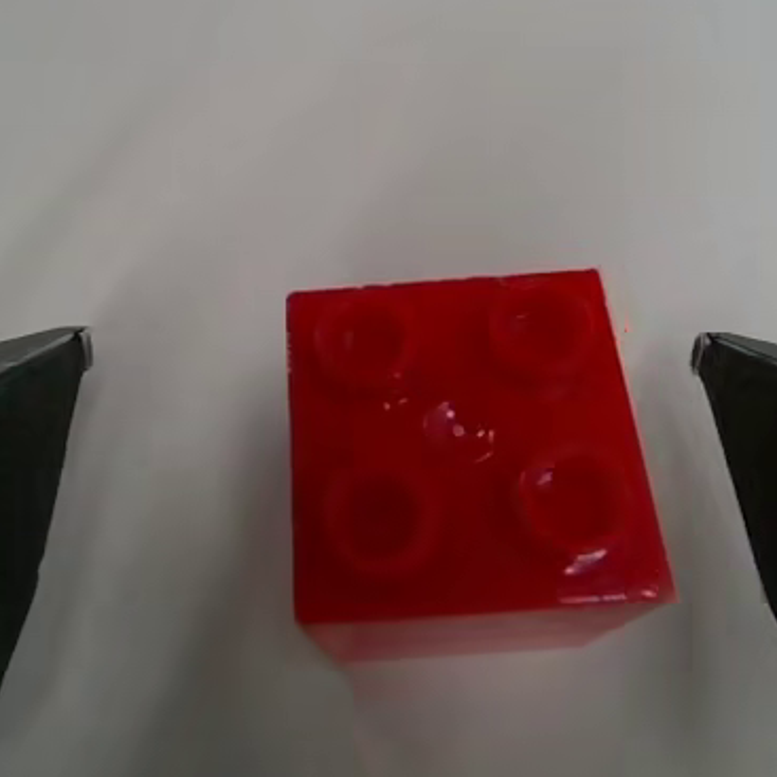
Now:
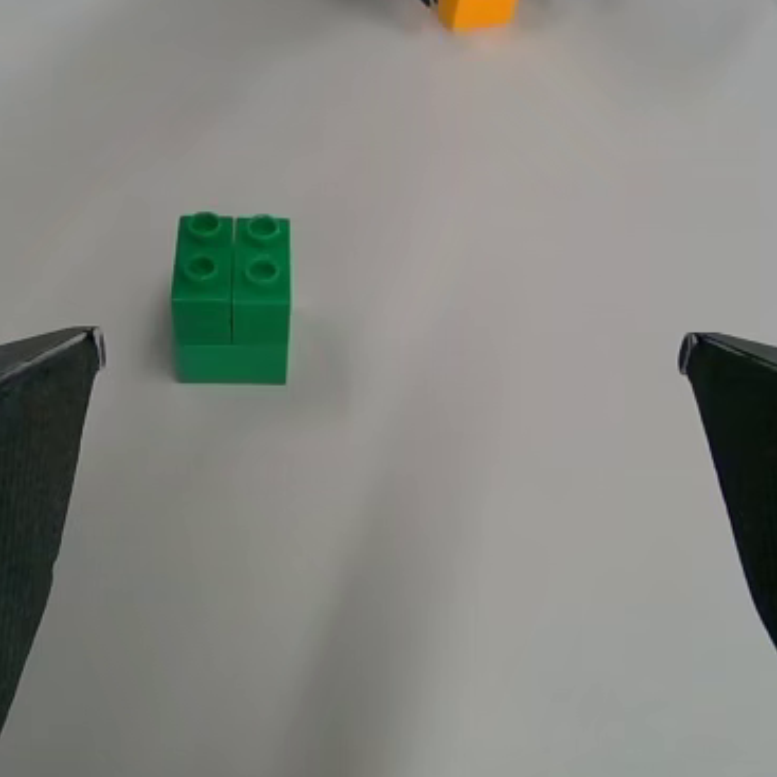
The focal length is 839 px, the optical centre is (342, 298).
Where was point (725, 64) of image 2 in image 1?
out of view
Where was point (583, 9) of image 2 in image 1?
out of view
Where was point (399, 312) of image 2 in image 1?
out of view
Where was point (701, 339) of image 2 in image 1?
on the gripper
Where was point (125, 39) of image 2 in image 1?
out of view
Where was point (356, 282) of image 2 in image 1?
out of view
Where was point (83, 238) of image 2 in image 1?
out of view
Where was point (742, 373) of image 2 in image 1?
on the gripper
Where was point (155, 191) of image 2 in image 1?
out of view
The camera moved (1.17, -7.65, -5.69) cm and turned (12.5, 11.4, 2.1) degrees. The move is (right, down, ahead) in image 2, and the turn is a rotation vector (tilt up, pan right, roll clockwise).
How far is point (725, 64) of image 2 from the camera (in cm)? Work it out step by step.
Match in image 1: out of view, so can't triangulate
Estimated depth ≈ 34.9 cm
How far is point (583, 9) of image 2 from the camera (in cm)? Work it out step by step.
Match in image 1: out of view, so can't triangulate
Estimated depth ≈ 36.9 cm
